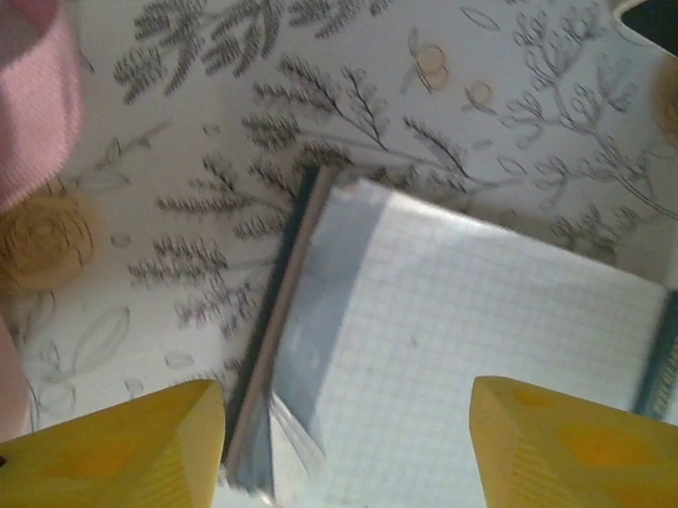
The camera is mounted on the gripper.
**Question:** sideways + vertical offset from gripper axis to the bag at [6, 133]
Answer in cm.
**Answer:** The gripper should go 7.9 centimeters to the left and 4.1 centimeters up.

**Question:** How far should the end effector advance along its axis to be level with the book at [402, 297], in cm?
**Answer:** Estimated 4.8 centimeters.

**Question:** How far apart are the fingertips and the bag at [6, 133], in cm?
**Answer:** Around 9.8 centimeters, I'd say.

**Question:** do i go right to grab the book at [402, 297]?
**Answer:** Yes

